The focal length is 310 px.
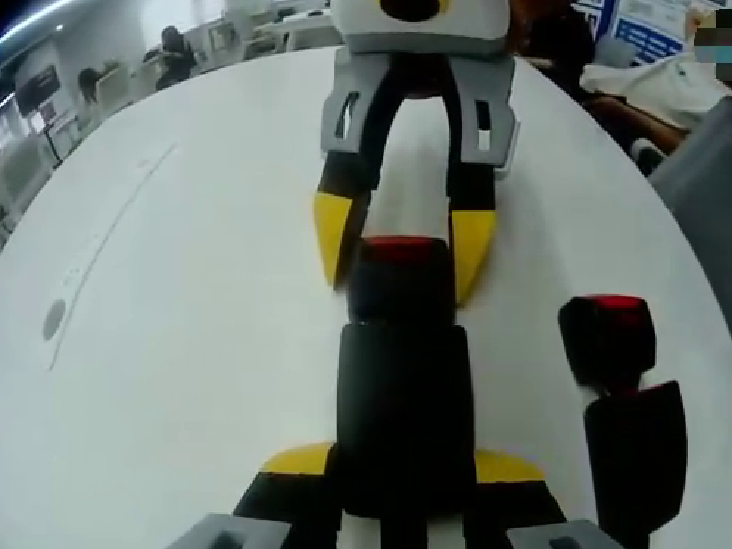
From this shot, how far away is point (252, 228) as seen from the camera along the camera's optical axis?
0.661ft

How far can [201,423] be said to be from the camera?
0.124m

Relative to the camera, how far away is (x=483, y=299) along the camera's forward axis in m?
0.158

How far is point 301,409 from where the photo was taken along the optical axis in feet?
0.419

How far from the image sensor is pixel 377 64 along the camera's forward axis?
0.456 feet

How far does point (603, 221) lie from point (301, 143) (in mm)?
272

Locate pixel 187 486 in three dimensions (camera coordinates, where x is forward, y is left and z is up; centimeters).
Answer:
(10.4, 8.7, -9.5)

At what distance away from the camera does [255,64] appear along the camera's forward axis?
565mm

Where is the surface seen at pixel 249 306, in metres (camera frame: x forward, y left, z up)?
(0.163, 0.064, -0.017)

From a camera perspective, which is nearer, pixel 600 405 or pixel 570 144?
pixel 600 405

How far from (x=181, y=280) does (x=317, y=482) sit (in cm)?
15.8

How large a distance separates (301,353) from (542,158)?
27.1 cm

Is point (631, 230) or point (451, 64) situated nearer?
point (451, 64)

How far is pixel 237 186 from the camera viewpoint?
9.30 inches

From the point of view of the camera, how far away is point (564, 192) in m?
0.218

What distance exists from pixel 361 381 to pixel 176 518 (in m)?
0.119

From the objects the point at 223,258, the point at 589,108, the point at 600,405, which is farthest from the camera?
the point at 589,108

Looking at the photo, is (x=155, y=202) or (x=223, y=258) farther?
(x=155, y=202)

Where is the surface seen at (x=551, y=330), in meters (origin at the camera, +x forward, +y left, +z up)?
(0.144, -0.099, -0.028)

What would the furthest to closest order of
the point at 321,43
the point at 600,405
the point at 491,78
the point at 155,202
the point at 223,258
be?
the point at 321,43, the point at 155,202, the point at 223,258, the point at 491,78, the point at 600,405

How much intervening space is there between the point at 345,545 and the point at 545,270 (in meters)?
0.182

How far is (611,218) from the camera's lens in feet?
0.657

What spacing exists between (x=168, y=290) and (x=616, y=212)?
1.155 ft
